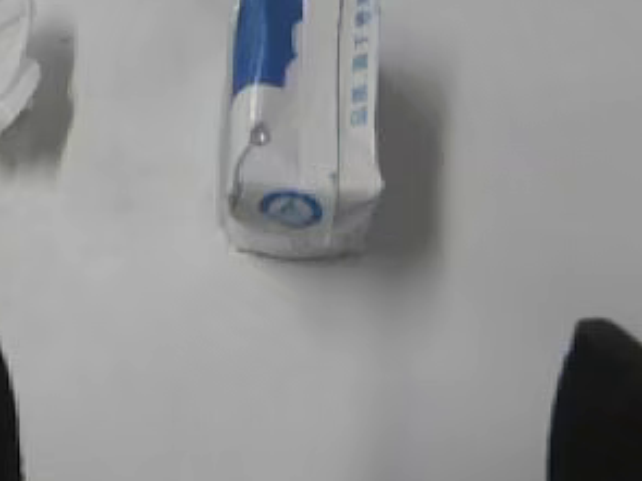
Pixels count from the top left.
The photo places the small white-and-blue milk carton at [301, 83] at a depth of 22.5 centimeters.
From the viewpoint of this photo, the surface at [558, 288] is 32.4 centimeters away.
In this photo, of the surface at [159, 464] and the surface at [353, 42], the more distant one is the surface at [159, 464].
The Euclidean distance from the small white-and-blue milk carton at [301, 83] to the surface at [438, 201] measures 11.1 centimeters.
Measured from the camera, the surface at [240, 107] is 22.2 centimeters away.
